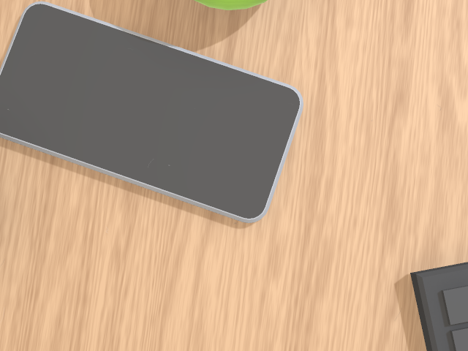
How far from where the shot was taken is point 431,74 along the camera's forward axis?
32.2 cm

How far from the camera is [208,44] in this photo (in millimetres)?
324

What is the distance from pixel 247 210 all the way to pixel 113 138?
0.07 meters

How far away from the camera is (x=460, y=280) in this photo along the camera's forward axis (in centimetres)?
29.7

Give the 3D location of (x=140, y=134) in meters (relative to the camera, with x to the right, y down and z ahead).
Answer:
(-0.046, -0.021, 0.310)

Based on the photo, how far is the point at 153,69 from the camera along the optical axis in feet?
1.03

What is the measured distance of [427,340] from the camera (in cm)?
30.1

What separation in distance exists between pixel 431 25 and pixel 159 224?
174 mm

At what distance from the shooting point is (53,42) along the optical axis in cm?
31.5

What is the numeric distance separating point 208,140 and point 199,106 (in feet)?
0.06

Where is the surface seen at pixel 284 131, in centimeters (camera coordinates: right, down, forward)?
(2.5, -2.2, 31.1)

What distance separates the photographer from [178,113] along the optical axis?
311 millimetres

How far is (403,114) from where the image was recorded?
32.0cm

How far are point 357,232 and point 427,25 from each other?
11.4 centimetres

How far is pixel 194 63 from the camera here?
314 millimetres

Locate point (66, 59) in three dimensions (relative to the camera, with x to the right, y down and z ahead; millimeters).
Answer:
(-84, -58, 314)

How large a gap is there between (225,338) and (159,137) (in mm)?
105
